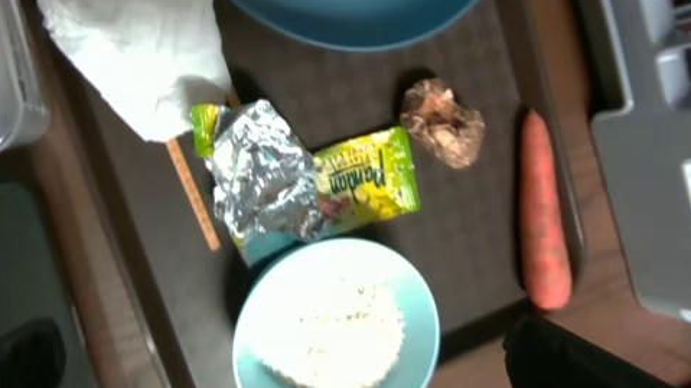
**What advance is still needed to bring the fingertips level with the carrot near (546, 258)? Use a full sentence.**
The along-axis distance from the fingertips to the carrot works out to 0.186 m.

**You're trying to reach the carrot. Move left or right? Use a full sentence.**
Relative to my fingers, the carrot is on my right.

